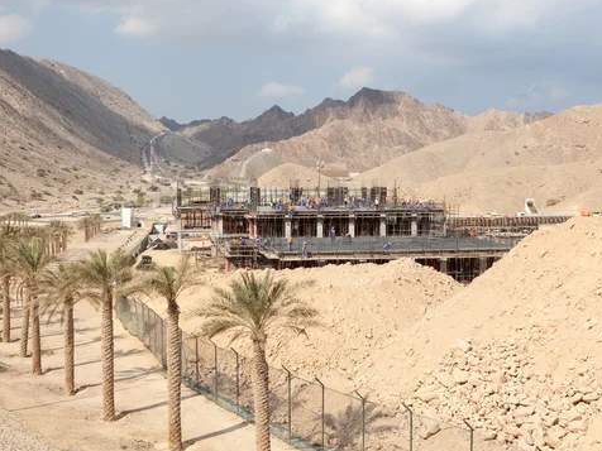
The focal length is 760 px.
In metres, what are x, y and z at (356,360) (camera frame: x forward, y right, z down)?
(31.05, 2.27, 5.58)

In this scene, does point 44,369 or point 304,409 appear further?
point 44,369

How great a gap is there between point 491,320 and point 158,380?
43.9 feet

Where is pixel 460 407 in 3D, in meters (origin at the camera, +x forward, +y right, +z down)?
(22.34, 4.76, 5.42)

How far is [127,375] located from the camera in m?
31.3

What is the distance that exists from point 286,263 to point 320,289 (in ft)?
50.4

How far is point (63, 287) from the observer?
27.4 metres

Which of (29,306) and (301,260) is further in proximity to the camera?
(301,260)

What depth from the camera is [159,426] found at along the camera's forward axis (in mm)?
25138

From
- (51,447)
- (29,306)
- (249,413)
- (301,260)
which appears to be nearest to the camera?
(51,447)

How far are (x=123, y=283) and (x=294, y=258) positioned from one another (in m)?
22.1

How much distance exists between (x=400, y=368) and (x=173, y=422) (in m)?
8.23

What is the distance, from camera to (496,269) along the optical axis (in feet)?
101

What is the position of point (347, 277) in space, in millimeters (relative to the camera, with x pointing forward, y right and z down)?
(38389, 2352, 2642)

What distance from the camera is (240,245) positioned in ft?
175

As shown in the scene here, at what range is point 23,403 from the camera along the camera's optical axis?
2622 centimetres

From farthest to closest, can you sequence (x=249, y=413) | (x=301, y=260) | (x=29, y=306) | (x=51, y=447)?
(x=301, y=260)
(x=29, y=306)
(x=249, y=413)
(x=51, y=447)

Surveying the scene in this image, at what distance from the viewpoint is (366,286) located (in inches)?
1383

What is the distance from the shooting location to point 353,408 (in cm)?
2310

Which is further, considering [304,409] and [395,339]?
[395,339]

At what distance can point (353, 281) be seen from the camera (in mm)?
36478

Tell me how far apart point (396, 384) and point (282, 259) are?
23.7m

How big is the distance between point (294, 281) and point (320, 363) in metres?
8.35
